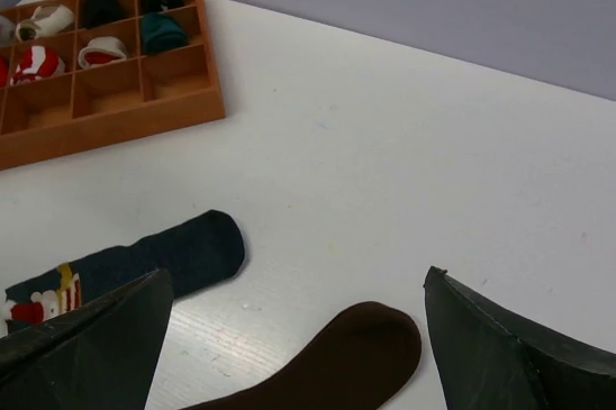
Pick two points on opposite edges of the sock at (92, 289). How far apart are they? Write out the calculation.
Actual size ≈ 24.0 cm
Edges: (6, 321), (241, 237)
Apparent size = √((241 − 6)² + (321 − 237)²) = 250 px
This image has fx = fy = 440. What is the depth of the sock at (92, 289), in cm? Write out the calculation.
Depth = focal length × actual size / apparent size = 440 × 24.0 / 250 = 42.2 cm
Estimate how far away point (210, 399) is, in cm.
39.4
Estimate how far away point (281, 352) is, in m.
0.411
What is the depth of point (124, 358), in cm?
11.4
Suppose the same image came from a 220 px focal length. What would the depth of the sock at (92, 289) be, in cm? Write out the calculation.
Depth = focal length × actual size / apparent size = 220 × 24.0 / 250 = 21.1 cm
